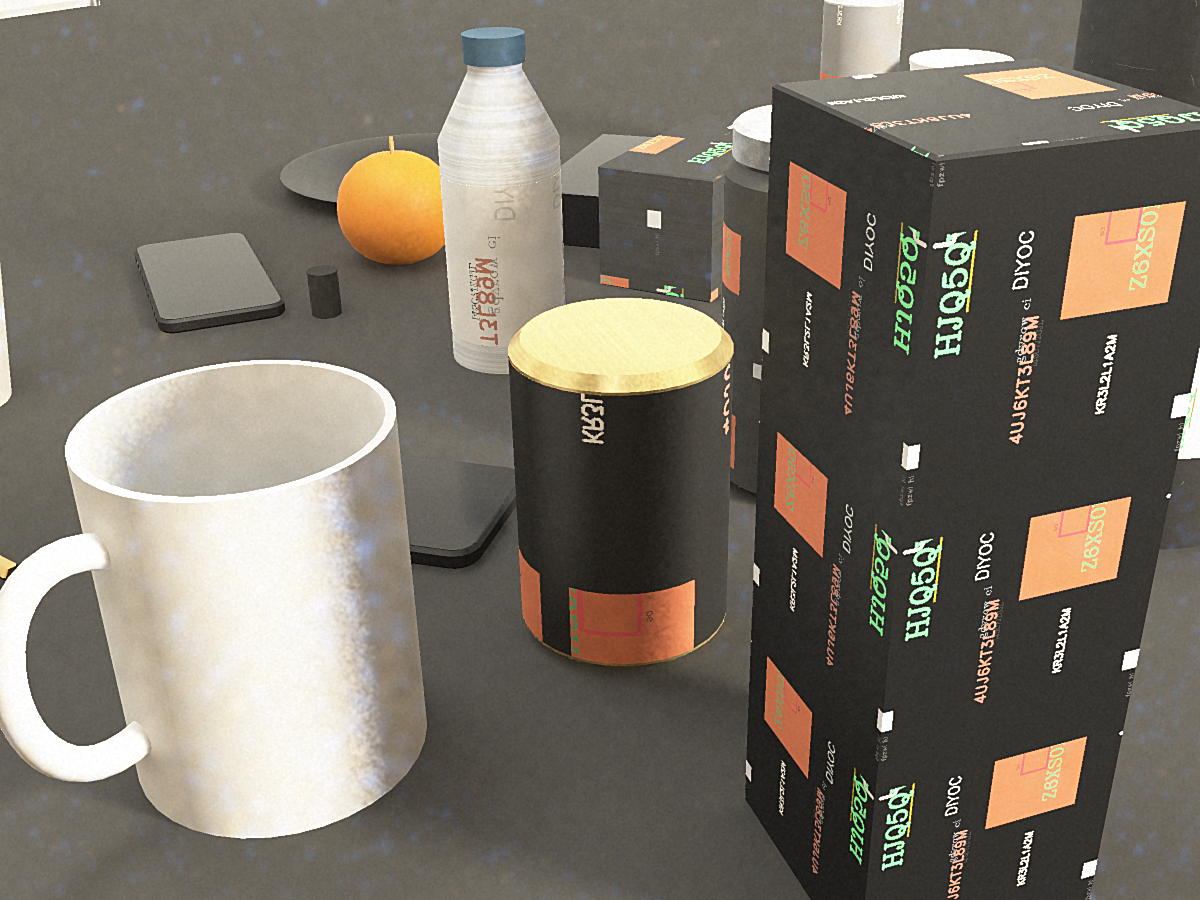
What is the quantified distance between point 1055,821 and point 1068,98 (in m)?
0.180

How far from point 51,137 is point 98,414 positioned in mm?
860

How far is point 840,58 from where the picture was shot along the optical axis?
90.2 centimetres

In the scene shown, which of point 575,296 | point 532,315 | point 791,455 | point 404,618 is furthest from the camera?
point 575,296

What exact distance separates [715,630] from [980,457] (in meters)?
0.202

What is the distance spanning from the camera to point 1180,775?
1.334 feet

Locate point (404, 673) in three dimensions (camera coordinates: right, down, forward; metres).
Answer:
(-0.059, 0.067, 0.403)

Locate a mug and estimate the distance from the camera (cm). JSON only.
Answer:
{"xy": [238, 597], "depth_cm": 35.3}

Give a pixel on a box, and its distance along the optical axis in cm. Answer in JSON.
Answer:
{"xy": [667, 211], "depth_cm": 75.4}

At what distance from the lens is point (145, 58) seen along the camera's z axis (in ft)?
4.747

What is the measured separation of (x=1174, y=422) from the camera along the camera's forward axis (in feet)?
0.969

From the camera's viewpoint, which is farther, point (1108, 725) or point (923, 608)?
point (1108, 725)

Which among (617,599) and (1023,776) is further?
(617,599)

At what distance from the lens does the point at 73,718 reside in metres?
0.442

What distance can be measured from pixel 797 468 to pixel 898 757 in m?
0.072

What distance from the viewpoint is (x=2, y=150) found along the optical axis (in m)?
1.107

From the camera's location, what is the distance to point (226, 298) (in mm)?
765

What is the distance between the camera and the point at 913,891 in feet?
1.101

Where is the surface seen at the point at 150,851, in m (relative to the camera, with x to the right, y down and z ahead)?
(-0.130, 0.116, 0.387)
